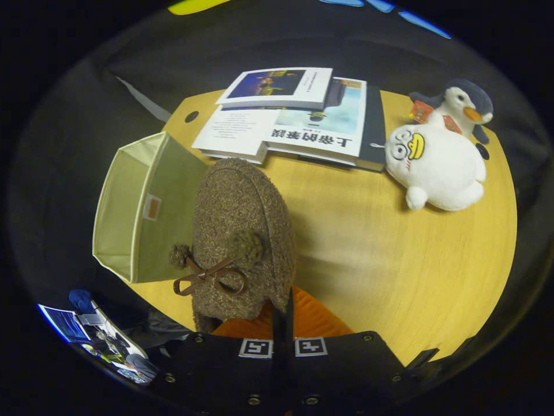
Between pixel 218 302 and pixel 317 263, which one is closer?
pixel 218 302

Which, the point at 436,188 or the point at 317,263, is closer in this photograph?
the point at 436,188

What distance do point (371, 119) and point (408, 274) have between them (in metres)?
0.34

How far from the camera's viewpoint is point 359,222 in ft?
1.00

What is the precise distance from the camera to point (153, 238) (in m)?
0.25

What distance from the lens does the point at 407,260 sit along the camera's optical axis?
261 millimetres

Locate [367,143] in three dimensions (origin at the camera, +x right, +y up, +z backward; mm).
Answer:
(160, 135, -293)

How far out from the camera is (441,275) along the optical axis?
0.23 meters

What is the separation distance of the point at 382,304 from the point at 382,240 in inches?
5.19

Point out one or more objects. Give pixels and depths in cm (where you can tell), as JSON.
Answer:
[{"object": "penguin plush", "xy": [463, 104]}, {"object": "screen", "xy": [65, 323]}, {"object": "round wooden table", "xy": [400, 260], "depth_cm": 26.5}, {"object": "white duck plush", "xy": [437, 164], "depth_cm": 19.3}, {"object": "brown fuzzy shoe", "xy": [242, 231]}, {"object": "pale green fabric storage box", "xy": [140, 208], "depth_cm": 22.1}]

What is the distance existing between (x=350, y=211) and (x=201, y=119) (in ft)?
1.72

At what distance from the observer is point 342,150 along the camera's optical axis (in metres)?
0.27

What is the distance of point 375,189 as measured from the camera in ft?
1.03

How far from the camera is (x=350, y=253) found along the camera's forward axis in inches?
11.50

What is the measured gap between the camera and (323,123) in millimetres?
292

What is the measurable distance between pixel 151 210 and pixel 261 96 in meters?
0.31

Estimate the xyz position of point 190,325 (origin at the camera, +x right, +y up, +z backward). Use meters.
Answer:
(-0.199, -0.298, -0.314)

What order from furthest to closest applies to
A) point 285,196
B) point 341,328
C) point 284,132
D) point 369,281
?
point 285,196 → point 284,132 → point 369,281 → point 341,328
